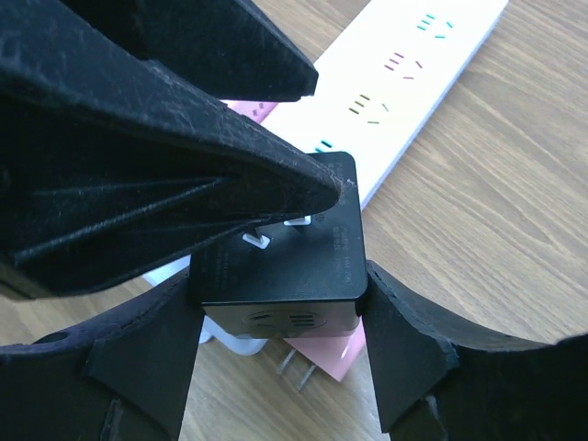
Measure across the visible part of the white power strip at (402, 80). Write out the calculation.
Real size ≈ 8.1 cm
Edges: (341, 34), (436, 106)
Size in the image = √((436 − 341)² + (106 − 34)²) = 119 px
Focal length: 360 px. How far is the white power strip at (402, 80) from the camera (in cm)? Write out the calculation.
Distance from the camera = focal length × real size ÷ size in the image = 360 × 8.1 ÷ 119 = 24.5 cm
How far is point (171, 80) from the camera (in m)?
0.067
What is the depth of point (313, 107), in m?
0.223
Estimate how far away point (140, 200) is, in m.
0.081
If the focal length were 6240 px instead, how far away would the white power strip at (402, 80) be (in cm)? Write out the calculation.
Distance from the camera = focal length × real size ÷ size in the image = 6240 × 8.1 ÷ 119 = 424.7 cm
